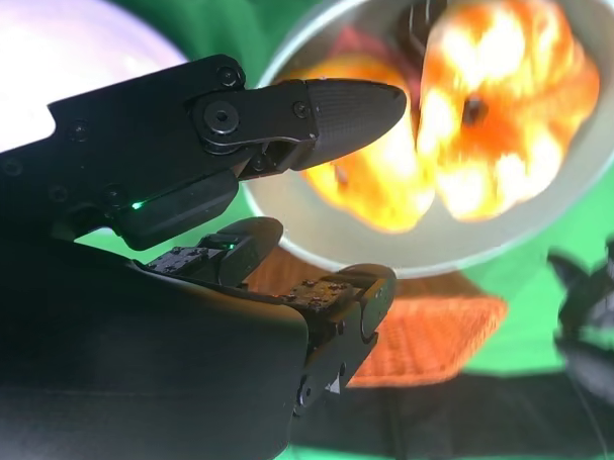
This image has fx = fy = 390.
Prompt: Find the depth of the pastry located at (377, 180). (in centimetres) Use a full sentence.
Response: Seen from the camera, the pastry located at (377, 180) lies at a depth of 20.2 cm.

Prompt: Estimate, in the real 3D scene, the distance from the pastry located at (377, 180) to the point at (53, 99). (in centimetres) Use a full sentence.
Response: The direct distance between the pastry located at (377, 180) and the point at (53, 99) works out to 23.1 cm.

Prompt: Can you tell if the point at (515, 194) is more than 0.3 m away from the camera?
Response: No

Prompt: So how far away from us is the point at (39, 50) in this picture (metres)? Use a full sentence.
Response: Seen from the camera, the point at (39, 50) lies at a depth of 0.244 m.

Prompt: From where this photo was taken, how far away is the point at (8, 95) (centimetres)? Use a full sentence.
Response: Along the camera's viewing axis, the point at (8, 95) is 26.4 cm out.

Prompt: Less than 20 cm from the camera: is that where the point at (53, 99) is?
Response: No

